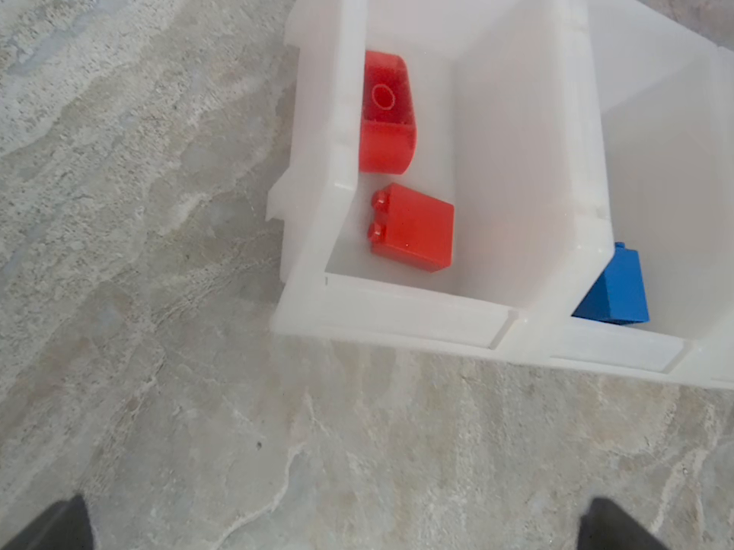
In the pointing direction, the distance still to close between the jaws and the red lego at 408,233 is 16cm.
Horizontally, the blue lego at 611,303 is offset from the gripper to the right.
Moving straight along its axis, the tool tip reaches the level of the blue lego at 611,303 after 17cm.
The off-center distance of the red lego at 408,233 from the gripper centerline is 4cm to the right.
